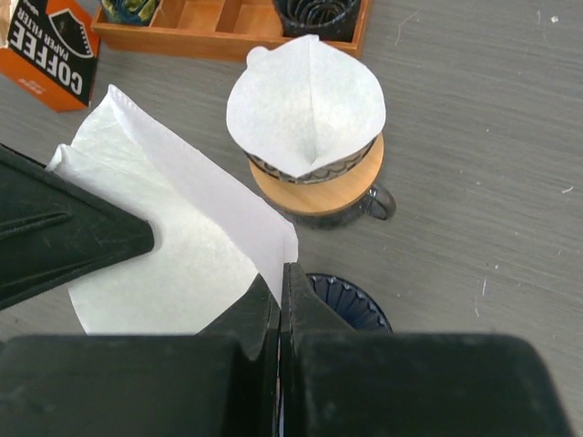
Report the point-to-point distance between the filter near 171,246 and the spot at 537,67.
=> 47.4 cm
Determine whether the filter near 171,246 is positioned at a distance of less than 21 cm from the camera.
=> Yes
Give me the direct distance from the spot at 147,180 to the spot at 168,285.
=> 4.5 cm
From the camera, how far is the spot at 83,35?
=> 52.4 cm
